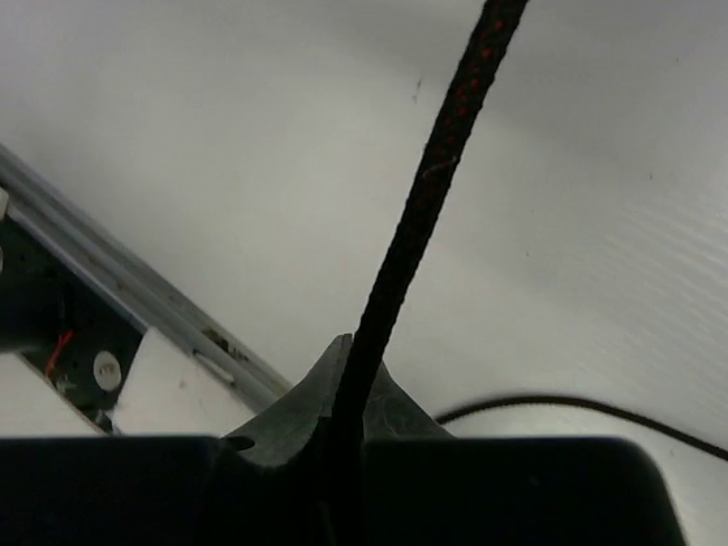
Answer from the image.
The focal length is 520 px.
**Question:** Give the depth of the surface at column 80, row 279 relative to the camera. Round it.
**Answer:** 41 centimetres

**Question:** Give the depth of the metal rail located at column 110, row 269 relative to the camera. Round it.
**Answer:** 40 centimetres

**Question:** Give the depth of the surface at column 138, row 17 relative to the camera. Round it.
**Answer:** 37 centimetres

